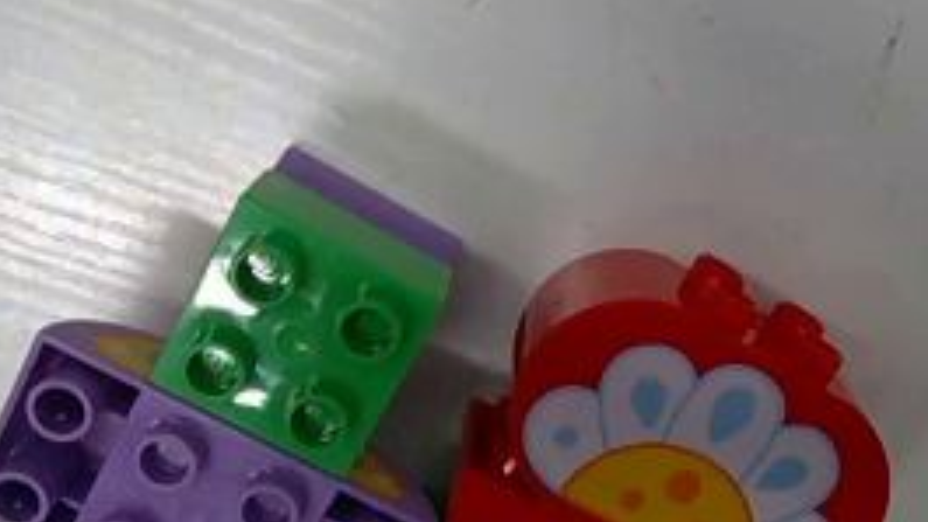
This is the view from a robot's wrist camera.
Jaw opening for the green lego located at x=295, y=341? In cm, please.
3.0
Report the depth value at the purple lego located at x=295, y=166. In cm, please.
21.8
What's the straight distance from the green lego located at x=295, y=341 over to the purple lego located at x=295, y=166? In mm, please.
38
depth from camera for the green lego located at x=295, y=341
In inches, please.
7.7
